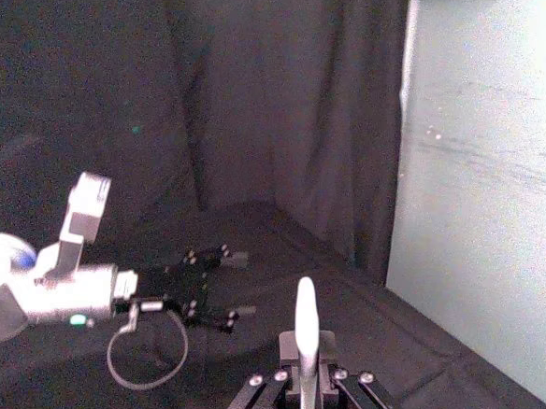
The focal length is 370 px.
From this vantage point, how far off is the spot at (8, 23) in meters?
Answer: 0.634 metres.
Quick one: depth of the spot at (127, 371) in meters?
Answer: 0.453 metres.
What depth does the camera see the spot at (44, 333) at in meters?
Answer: 0.523 metres.
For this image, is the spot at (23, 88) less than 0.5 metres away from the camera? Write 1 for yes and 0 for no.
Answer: 0
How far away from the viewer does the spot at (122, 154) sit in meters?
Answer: 0.787 metres.
